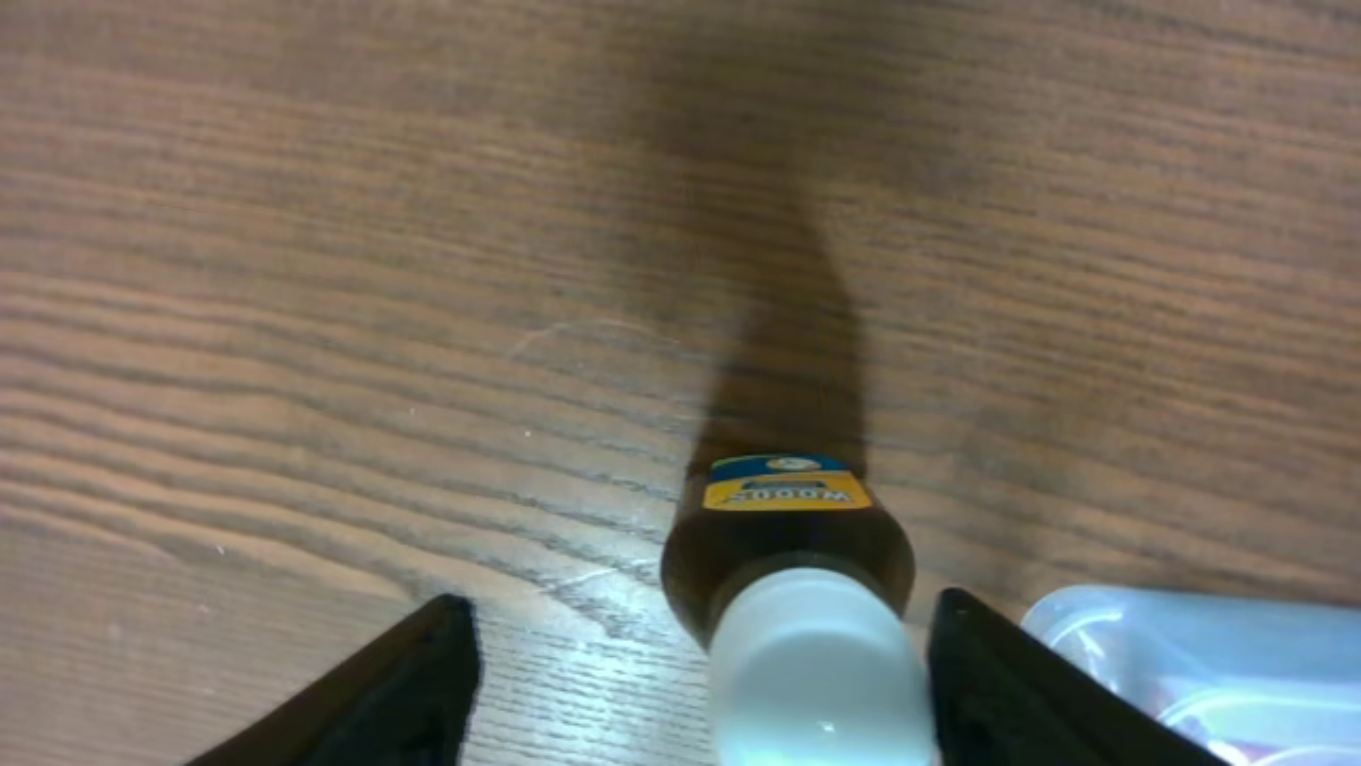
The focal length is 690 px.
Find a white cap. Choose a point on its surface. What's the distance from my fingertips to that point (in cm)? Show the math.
Where the fingertips would meet: at (679, 628), depth ≈ 9.5 cm
White cap: at (819, 701), depth ≈ 8.1 cm
Forward = object depth − fingertip depth = 8.1 − 9.5 = -1.4 cm
Right of the fingertips ≈ 1.7 cm
Down from the fingertips ≈ 0.4 cm
Total distance = √(forward² + right² + down²) = √((-1.4)² + 1.7² + 0.4²) = 2.2 cm
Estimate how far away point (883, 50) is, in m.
0.188
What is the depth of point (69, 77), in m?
0.200
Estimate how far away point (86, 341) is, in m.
0.206
